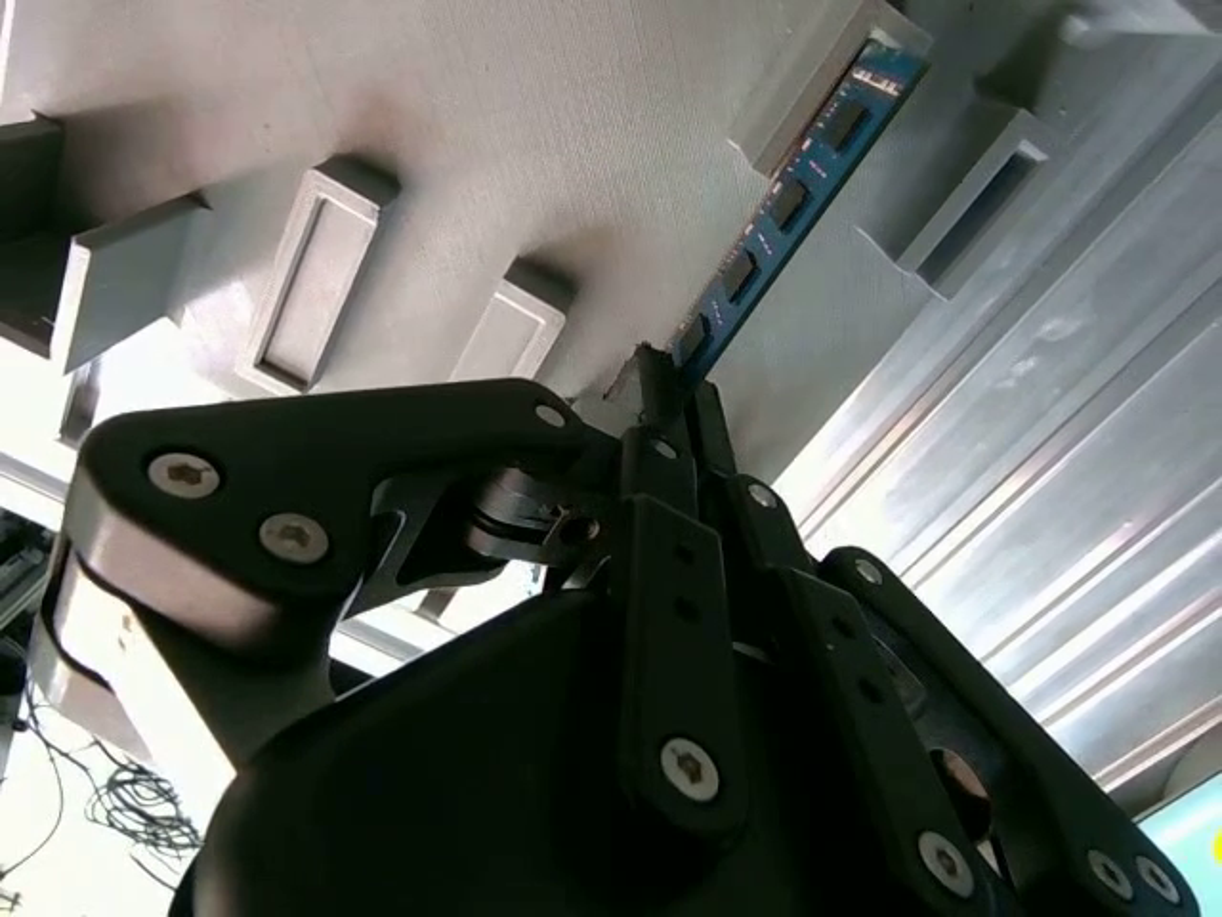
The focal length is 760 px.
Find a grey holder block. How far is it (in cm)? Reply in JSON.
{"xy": [340, 201], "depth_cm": 16.6}
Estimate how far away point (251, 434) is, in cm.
8.8
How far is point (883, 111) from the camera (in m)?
0.128
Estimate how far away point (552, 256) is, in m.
0.180
